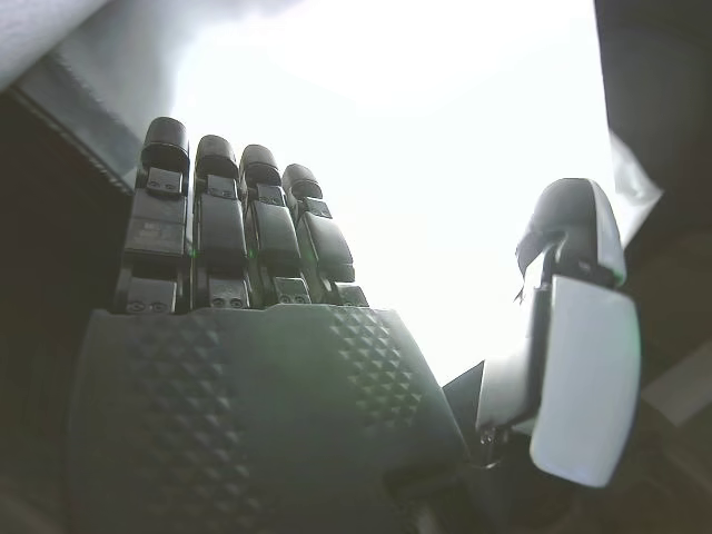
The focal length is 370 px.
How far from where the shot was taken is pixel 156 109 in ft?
1.329

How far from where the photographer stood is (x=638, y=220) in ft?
2.113

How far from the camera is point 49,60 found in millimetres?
362

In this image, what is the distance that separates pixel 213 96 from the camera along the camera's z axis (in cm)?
40.8

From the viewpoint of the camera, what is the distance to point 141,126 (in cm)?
40.9
